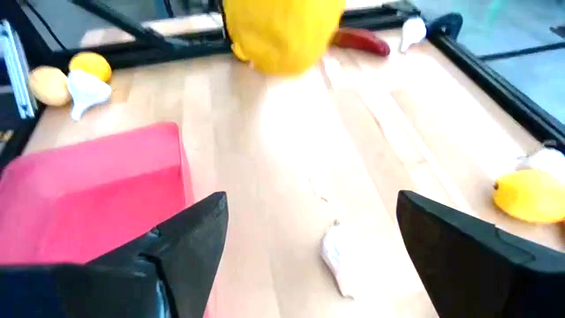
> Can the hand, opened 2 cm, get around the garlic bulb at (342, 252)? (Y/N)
N
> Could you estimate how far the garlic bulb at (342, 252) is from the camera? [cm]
26.7 cm
